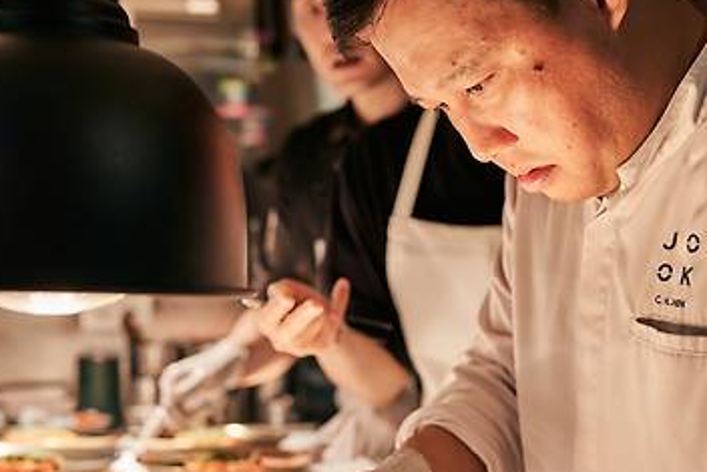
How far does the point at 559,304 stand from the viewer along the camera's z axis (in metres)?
1.93

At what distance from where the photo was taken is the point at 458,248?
2956mm

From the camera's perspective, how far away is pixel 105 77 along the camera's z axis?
130 centimetres

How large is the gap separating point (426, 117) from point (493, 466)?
1234mm

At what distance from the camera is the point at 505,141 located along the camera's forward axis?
1646 mm

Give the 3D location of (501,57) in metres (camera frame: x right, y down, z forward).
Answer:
(0.18, -0.22, 1.57)

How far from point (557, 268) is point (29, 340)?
10.9 feet

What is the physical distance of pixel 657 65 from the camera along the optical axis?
5.50 feet

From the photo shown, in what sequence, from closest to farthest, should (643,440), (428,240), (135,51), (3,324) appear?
(135,51), (643,440), (428,240), (3,324)

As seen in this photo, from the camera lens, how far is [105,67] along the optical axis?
1.31 meters

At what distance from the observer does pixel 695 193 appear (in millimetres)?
1644

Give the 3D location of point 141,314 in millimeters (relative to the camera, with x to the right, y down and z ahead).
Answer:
(-760, 282, 4588)

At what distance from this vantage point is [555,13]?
61.8 inches

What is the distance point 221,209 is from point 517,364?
2.60 ft

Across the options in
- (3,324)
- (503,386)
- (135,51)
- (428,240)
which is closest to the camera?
(135,51)

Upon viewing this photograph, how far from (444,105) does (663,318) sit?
40 cm

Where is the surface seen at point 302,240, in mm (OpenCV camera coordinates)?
(-163, 13, 4066)

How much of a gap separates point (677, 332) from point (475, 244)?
4.43ft

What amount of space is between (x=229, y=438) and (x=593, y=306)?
1588mm

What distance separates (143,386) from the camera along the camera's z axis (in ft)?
15.2

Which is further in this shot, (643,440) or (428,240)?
(428,240)

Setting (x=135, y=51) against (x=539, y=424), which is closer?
(x=135, y=51)
